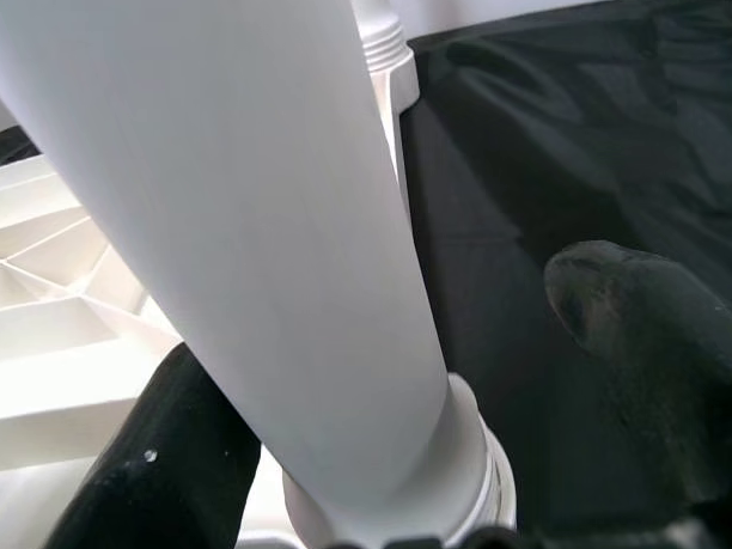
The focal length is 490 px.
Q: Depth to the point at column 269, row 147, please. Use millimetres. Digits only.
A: 56
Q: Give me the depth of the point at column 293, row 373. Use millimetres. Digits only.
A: 64
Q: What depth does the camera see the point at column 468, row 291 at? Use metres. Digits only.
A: 0.271
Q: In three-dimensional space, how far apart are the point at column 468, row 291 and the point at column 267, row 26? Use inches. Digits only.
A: 9.2
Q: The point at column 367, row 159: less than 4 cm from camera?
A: No
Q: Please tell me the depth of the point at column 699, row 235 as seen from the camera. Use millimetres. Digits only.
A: 266
